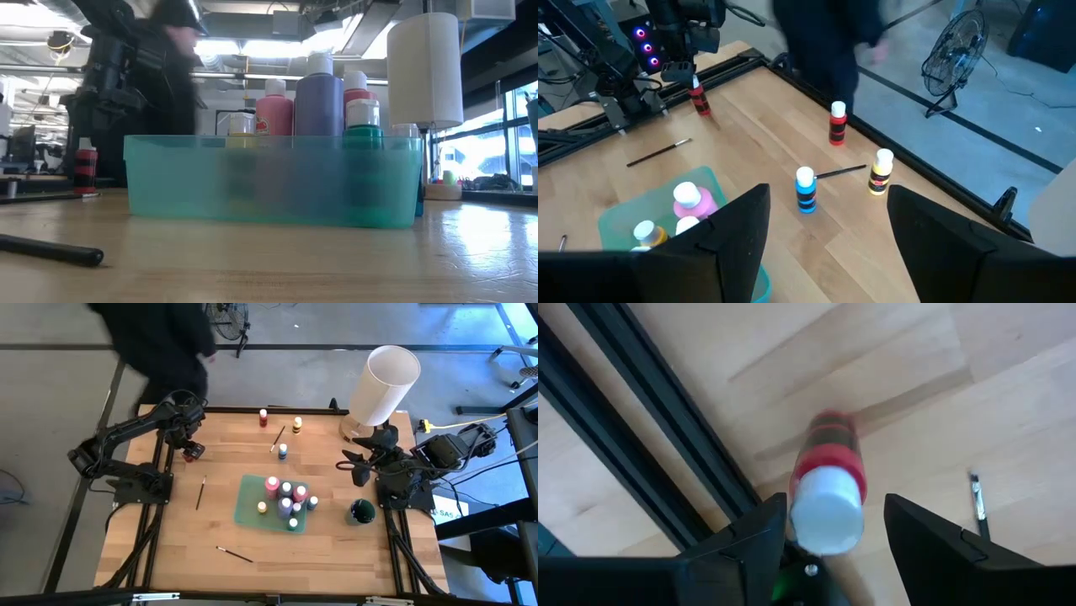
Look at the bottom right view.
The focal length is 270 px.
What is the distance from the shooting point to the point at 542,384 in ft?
0.566

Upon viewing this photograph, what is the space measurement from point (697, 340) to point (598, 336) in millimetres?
53

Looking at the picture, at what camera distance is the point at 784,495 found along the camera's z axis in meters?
0.106

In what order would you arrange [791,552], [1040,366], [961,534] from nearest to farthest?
[961,534]
[1040,366]
[791,552]

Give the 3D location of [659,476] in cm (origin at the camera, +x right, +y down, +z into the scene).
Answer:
(-11.0, 1.6, 20.4)

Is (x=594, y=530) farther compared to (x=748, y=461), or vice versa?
(x=594, y=530)

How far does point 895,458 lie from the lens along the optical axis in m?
0.189

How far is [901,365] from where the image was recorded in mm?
166

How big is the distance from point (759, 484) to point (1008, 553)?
0.168 metres

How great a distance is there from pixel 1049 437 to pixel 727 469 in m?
0.213

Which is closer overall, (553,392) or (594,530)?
(553,392)

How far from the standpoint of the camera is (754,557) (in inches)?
2.59

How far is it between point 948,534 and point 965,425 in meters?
0.131

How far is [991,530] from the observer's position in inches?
8.00

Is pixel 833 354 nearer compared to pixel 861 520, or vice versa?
pixel 861 520

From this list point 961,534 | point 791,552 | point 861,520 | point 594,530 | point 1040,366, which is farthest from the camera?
point 594,530

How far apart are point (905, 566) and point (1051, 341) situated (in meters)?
0.162

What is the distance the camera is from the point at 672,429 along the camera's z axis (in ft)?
0.576

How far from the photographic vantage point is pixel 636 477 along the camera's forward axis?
0.628ft

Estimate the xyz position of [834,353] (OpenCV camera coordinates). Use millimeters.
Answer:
(17, -62, 168)

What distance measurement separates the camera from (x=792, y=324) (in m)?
0.163

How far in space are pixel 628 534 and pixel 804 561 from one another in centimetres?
16.0

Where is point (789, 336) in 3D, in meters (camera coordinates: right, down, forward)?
(-0.011, -0.071, 0.166)
